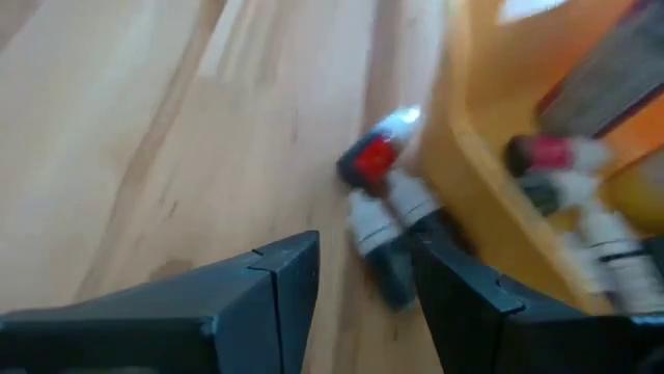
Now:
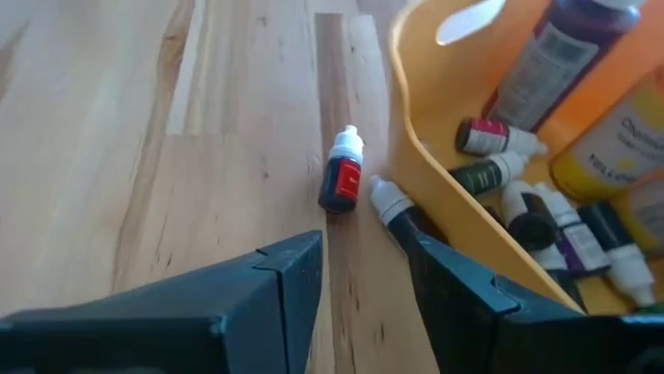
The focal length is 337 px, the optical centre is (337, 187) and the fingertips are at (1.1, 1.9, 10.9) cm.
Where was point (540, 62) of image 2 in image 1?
[622, 55]
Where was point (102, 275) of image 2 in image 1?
[98, 214]
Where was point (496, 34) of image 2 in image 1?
[573, 14]
